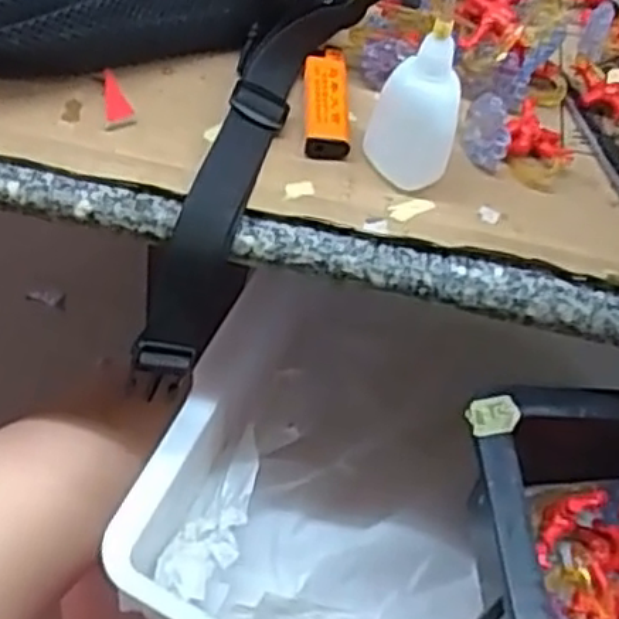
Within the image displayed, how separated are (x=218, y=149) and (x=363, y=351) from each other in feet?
0.877

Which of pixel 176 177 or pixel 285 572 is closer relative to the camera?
pixel 176 177

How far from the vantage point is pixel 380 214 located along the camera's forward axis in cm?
44.5

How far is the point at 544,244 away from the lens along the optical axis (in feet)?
1.463

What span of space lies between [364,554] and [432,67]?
326 mm

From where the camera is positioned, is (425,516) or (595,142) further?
(425,516)

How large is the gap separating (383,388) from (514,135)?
0.260 meters

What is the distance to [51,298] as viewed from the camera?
4.303 feet

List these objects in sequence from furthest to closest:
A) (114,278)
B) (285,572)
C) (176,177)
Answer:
(114,278)
(285,572)
(176,177)

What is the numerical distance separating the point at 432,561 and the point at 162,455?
200 mm

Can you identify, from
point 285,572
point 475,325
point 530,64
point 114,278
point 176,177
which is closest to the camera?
point 176,177

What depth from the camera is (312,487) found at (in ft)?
2.033

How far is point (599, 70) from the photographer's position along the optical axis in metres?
0.523

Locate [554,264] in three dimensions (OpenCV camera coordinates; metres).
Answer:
(0.117, -0.023, 0.444)

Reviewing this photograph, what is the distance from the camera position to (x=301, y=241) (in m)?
0.440

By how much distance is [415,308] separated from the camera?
0.693 m

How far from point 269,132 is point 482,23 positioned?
137 mm

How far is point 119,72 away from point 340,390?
29.5 centimetres

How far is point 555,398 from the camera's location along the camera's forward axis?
1.535 feet

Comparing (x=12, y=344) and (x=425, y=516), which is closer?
(x=425, y=516)

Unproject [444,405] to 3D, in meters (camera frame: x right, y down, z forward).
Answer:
(0.097, 0.069, 0.679)

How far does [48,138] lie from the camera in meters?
0.448

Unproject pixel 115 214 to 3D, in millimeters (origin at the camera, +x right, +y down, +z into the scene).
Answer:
(-96, -47, 438)
